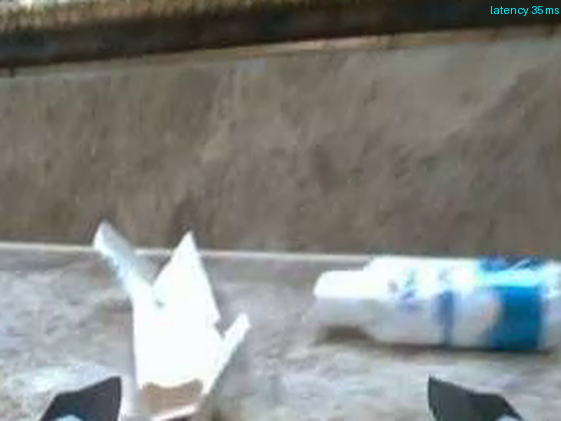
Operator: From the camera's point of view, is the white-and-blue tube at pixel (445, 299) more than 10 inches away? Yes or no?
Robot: yes
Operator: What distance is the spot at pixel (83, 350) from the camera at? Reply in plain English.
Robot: The depth is 16.6 inches.
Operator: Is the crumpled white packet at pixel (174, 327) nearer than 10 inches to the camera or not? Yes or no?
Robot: no
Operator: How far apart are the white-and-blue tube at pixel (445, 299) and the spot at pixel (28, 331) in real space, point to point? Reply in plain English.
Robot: Somewhere around 11.3 inches.
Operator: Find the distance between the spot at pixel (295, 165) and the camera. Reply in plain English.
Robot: It's about 20.4 inches away.
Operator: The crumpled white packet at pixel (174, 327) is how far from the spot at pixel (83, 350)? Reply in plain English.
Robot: About 3.6 inches apart.
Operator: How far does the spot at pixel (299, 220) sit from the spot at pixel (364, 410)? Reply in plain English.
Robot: Best guess: 7.8 inches.
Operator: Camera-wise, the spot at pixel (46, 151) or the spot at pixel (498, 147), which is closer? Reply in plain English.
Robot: The spot at pixel (498, 147) is closest.
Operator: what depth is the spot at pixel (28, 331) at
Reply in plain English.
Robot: Close to 17.8 inches.
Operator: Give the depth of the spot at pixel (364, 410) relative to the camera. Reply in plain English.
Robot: About 13.6 inches from the camera.
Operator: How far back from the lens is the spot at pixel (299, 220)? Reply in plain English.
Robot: 20.7 inches.
